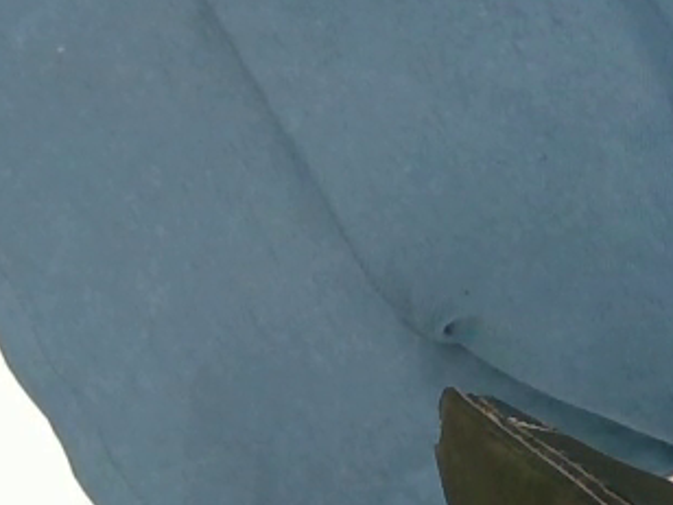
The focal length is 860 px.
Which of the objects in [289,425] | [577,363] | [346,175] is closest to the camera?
[577,363]

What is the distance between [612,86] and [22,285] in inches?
8.48

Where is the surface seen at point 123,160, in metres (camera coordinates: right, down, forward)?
(-0.077, -0.033, 0.304)

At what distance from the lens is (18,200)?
0.316 metres

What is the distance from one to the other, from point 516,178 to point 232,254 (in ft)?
0.330

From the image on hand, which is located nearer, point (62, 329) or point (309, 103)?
point (309, 103)

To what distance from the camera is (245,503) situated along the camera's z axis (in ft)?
1.011

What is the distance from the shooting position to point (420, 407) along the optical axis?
28.9cm

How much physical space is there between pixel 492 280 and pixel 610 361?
0.036m

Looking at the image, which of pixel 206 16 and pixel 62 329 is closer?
pixel 206 16

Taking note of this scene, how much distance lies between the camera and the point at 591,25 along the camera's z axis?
25.1cm

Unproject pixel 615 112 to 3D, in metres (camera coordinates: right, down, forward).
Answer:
(0.073, -0.037, 0.245)

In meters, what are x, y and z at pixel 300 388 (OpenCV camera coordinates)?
(-0.013, 0.047, 0.298)

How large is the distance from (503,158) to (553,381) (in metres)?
0.063

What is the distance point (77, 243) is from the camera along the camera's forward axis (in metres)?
0.312

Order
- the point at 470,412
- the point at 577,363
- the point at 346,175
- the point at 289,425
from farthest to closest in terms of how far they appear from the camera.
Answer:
the point at 289,425 → the point at 346,175 → the point at 577,363 → the point at 470,412

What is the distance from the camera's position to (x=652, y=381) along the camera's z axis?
232mm

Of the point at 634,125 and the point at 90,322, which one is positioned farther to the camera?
the point at 90,322

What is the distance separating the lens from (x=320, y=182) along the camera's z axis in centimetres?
27.6

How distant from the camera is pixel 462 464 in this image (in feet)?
0.476

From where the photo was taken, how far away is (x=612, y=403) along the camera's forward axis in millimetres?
235

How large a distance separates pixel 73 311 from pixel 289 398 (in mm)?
89
